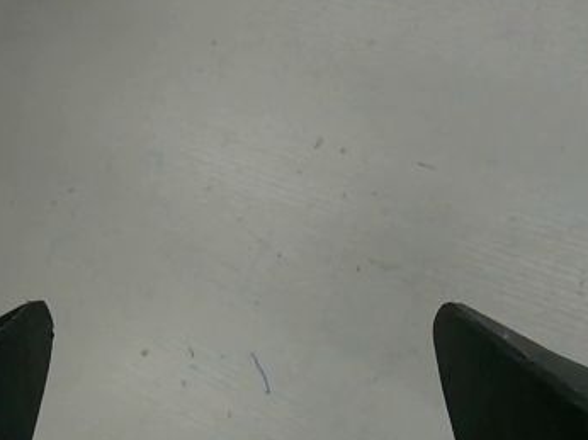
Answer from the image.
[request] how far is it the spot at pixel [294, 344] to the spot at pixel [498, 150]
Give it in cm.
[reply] 14.8 cm
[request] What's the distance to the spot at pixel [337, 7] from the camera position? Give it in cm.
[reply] 40.1 cm
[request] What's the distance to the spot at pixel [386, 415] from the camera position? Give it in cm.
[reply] 34.1 cm
